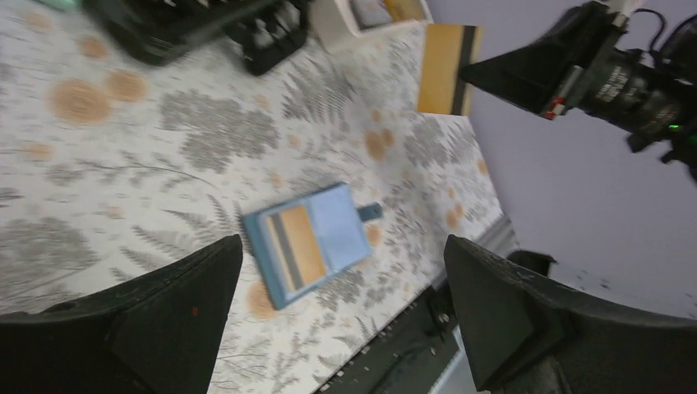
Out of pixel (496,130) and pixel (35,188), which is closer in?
pixel (35,188)
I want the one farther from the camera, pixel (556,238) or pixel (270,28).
pixel (556,238)
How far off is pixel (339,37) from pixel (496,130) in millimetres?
479 millimeters
